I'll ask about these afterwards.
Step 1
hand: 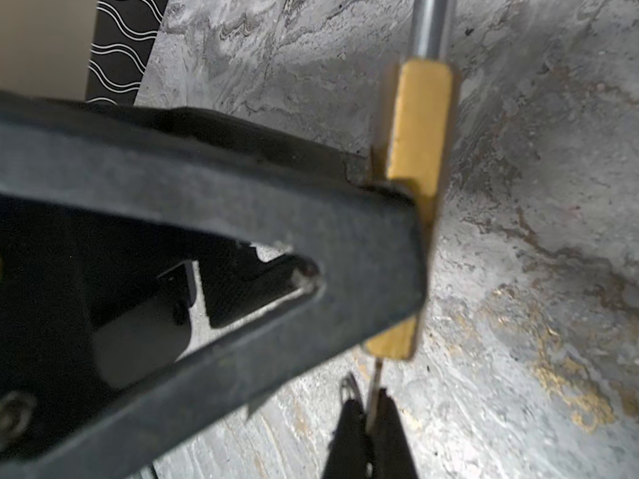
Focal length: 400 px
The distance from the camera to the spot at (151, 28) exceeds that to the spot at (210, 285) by 50.9 centimeters.
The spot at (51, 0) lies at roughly 10.0 centimeters from the camera.
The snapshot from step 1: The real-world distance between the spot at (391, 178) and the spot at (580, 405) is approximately 10.8 centimeters.
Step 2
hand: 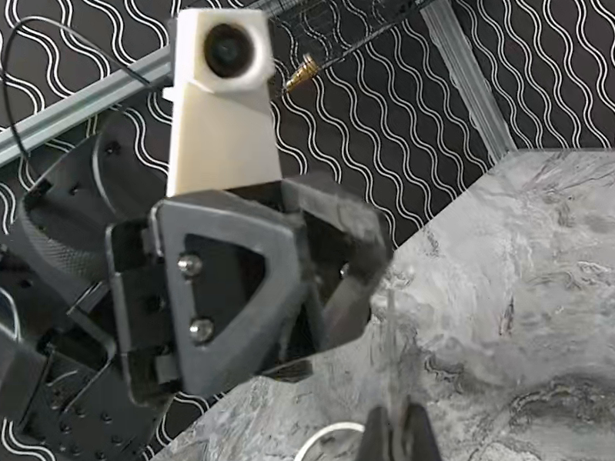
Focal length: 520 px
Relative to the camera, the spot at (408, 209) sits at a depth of 86.7 centimeters.
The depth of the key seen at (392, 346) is 59.3 centimeters.
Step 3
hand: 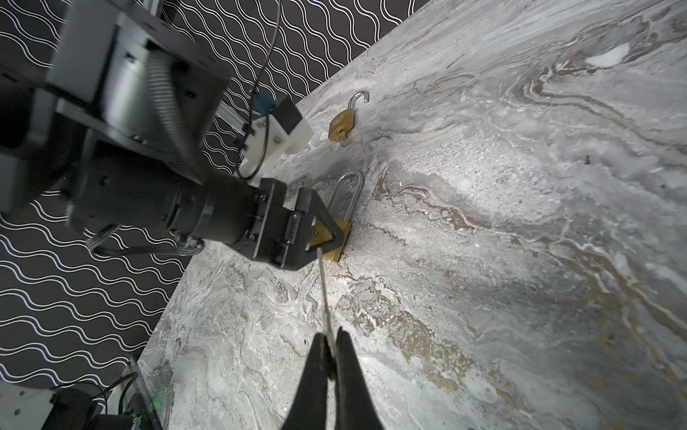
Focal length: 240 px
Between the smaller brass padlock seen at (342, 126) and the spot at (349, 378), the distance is 36.6 centimeters.
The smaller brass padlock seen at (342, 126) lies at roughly 39.2 centimeters from the camera.
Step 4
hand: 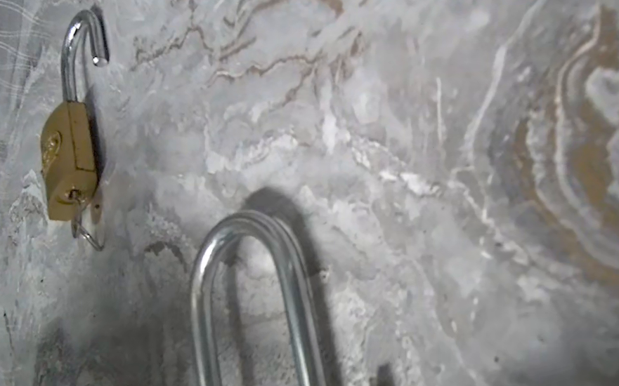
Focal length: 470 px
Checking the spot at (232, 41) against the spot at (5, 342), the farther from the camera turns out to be the spot at (5, 342).
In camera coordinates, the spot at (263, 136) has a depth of 14.6 centimeters.
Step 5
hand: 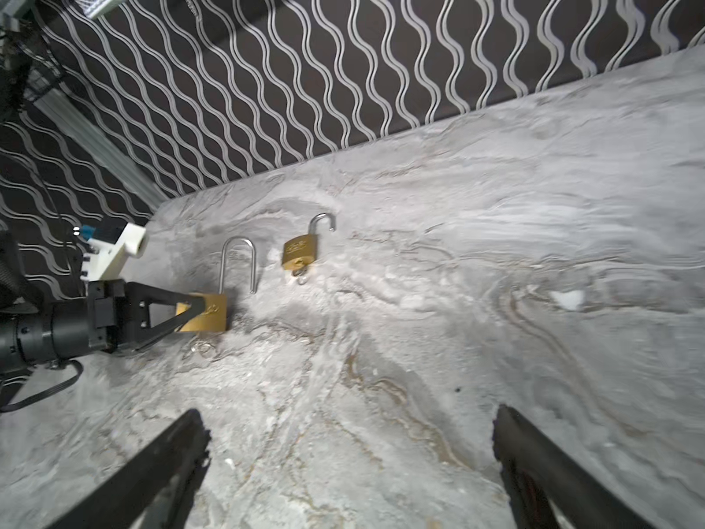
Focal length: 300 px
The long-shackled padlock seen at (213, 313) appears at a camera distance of 37.1 centimeters.
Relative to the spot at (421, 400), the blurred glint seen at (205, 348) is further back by 14.0 centimeters.
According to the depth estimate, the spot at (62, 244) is 62.9 centimeters from the camera.
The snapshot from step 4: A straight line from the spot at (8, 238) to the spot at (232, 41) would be 36.0 centimeters long.
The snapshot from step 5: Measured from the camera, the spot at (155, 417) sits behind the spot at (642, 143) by 5.4 centimeters.
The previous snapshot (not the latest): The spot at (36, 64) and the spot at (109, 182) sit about 18.0 centimeters from each other.
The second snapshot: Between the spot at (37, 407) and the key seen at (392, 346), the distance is 36.8 centimeters.
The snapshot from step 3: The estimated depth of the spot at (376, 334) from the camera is 19.6 centimeters.
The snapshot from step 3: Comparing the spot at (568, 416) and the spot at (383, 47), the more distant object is the spot at (383, 47).
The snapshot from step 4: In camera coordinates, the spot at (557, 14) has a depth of 7.7 centimeters.
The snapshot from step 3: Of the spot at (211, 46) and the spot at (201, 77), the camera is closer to the spot at (201, 77).
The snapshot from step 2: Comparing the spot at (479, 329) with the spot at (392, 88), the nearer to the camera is the spot at (479, 329).
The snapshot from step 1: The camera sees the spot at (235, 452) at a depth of 25.6 centimeters.
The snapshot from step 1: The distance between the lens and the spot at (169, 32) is 54.6 centimeters.
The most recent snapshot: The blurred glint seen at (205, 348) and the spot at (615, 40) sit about 65.3 centimeters from each other.
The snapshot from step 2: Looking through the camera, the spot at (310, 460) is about 52.8 centimeters away.
